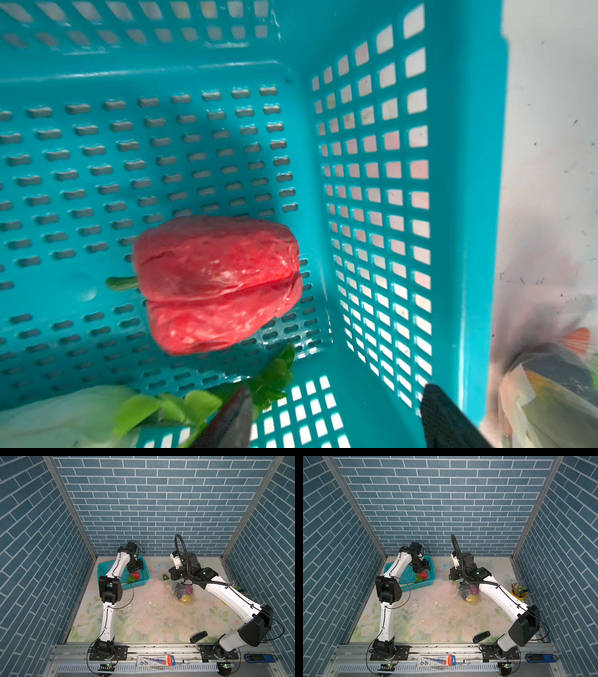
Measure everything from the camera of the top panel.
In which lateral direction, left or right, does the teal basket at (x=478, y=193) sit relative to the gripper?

right

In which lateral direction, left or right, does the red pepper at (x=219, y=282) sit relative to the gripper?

left

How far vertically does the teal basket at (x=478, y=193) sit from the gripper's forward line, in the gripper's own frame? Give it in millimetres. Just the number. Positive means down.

-63

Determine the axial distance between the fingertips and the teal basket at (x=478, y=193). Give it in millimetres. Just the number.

22

